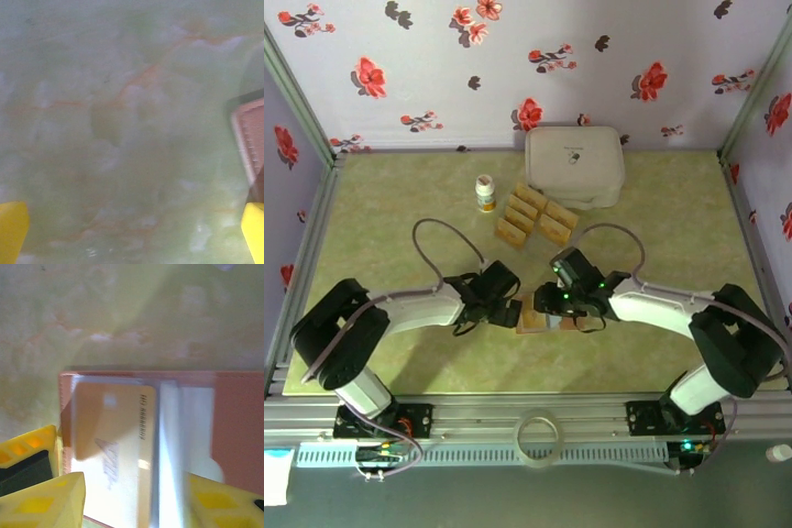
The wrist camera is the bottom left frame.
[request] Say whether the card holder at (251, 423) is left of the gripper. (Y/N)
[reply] N
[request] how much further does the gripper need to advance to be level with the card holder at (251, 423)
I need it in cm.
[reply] Roughly 1.8 centimeters.
